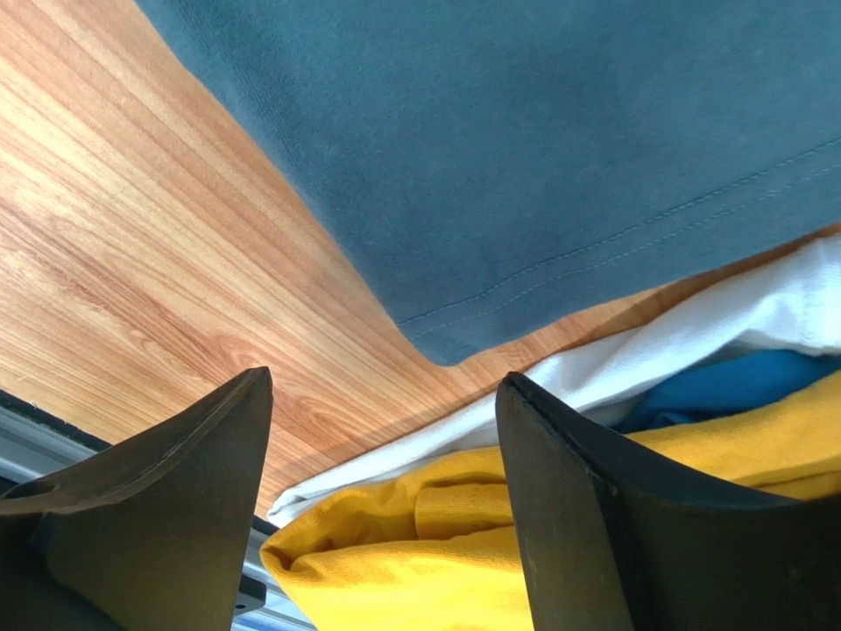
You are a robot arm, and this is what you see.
Suppose the lens faces south horizontally: is the white shirt near (778, 309) more to the east or west of the image centre? Return JSON. Answer: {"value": "west"}
If you cut the picture in two and binned the half without the blue shirt near (738, 381), which half, right or left, did you bin? Return JSON. Answer: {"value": "left"}
Assuming grippers parked at each side edge of the image and the closer one picks things up, will the left gripper pick up the white shirt near (778, 309)? Return JSON. Answer: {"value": "no"}
